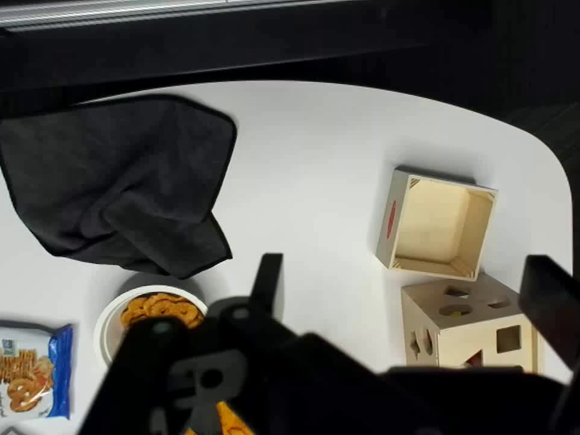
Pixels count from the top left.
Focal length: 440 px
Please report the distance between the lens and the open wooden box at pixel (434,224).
Roughly 646 mm.
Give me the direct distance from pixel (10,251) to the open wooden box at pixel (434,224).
That's roughly 578 mm.
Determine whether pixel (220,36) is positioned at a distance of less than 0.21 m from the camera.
nope
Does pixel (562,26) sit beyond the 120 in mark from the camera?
nope
